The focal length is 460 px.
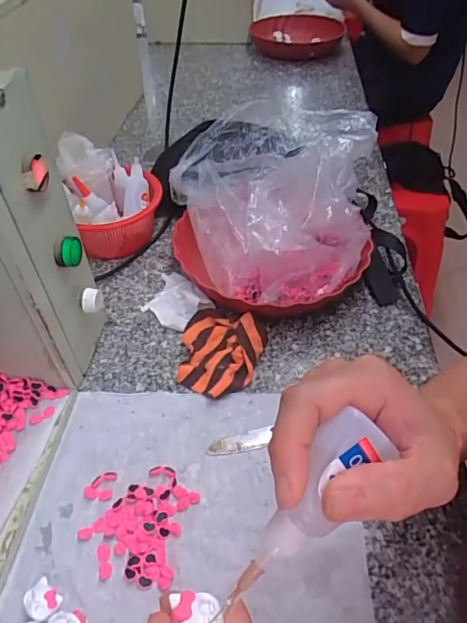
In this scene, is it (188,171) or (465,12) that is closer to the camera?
(188,171)

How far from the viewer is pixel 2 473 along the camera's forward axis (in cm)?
40.1

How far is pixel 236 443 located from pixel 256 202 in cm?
27.8

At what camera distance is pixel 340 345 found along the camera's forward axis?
0.524 metres

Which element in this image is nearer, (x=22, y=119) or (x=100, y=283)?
(x=22, y=119)

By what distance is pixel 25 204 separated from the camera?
1.179 feet

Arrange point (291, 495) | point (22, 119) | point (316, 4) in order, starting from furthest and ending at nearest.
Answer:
point (316, 4), point (22, 119), point (291, 495)

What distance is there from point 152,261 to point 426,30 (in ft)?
3.789

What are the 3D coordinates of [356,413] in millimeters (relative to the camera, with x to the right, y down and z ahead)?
(51, 42, 192)

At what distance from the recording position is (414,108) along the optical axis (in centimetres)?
138.0

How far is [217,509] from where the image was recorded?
398mm

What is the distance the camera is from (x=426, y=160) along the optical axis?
1191 millimetres

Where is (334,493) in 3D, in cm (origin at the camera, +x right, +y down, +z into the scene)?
(3.8, 6.9, 17.5)

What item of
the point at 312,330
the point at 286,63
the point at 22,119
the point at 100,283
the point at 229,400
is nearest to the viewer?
the point at 22,119

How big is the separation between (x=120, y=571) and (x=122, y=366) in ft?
0.679

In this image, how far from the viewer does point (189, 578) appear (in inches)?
14.23

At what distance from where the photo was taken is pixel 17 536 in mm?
376

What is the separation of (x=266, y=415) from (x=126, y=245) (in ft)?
1.036

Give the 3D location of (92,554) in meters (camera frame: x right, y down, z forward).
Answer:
(-0.114, 0.197, 0.374)

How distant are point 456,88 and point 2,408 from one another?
158.8cm

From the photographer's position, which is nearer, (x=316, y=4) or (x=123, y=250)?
(x=123, y=250)

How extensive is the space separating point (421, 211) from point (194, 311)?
0.853 meters

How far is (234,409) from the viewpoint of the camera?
0.467 meters
